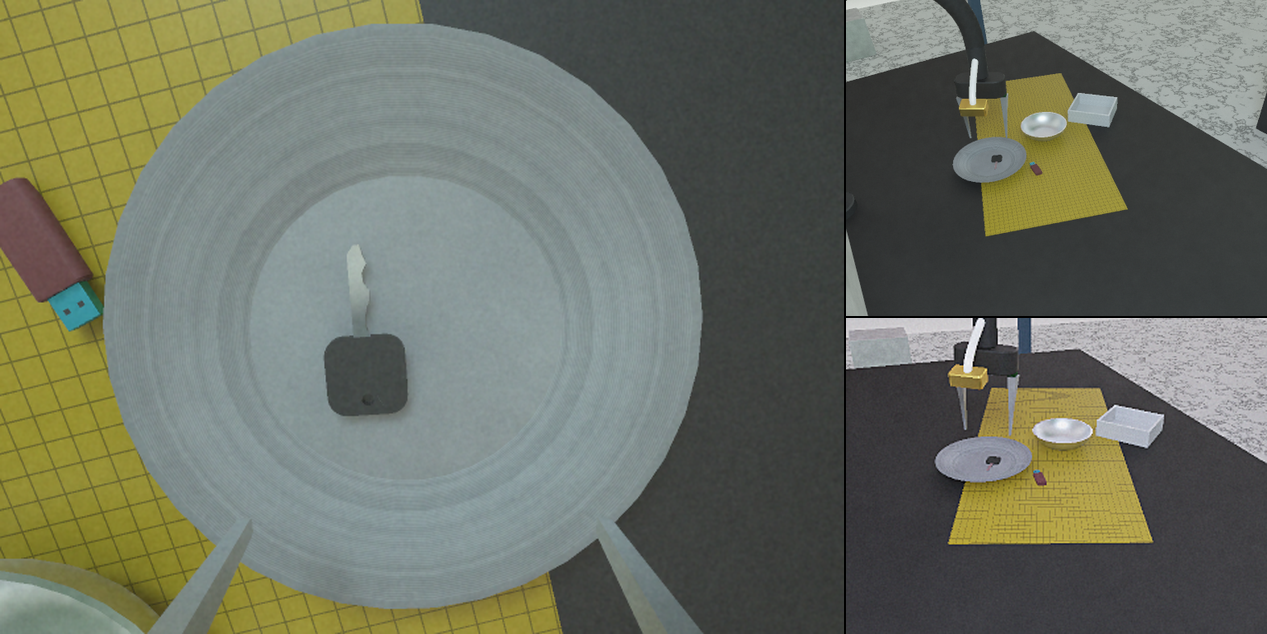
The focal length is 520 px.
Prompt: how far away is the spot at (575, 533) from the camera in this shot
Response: Approximately 17.4 centimeters

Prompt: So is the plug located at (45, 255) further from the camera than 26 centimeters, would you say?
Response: No

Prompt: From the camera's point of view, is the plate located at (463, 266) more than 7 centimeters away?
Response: Yes

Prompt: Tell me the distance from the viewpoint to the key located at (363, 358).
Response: Approximately 17.1 centimeters

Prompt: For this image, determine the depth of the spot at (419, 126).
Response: Approximately 15.6 centimeters

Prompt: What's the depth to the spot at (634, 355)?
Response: Approximately 16.8 centimeters

